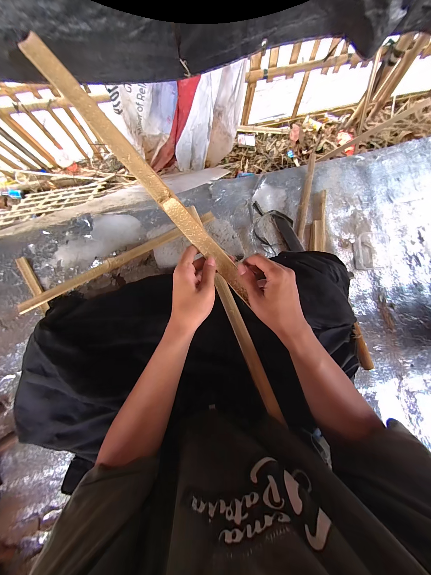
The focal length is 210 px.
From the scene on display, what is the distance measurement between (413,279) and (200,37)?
968mm

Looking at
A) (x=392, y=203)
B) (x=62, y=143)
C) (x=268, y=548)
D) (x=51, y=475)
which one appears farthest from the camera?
(x=62, y=143)

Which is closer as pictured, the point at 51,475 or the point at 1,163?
the point at 51,475

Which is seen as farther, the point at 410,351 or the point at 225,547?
the point at 410,351

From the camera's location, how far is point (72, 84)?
0.954 feet

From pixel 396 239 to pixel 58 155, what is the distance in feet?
5.532

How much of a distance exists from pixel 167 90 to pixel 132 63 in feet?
0.462

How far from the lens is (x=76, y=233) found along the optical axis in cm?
59.6

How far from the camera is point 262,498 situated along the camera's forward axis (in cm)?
23.9

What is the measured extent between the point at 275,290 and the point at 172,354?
0.174 metres

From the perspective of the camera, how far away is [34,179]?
4.182 feet

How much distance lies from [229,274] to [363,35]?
1.020 m

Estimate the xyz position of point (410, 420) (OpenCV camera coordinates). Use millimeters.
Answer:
(523, 357, 552)

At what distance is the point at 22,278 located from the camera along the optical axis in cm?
56.2

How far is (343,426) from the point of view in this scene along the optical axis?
29.2 cm

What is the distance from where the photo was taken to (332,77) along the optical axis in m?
1.867

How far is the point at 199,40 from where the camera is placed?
2.080 feet

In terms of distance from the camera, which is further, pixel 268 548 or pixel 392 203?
pixel 392 203

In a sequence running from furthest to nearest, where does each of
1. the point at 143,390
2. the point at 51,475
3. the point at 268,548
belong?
the point at 51,475 → the point at 143,390 → the point at 268,548

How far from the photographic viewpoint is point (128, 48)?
60.5 cm

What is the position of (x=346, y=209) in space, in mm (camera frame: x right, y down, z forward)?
(407, -244, 643)

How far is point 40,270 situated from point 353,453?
77.7 cm

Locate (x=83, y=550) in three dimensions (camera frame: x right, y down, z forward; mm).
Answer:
(-127, 253, 199)
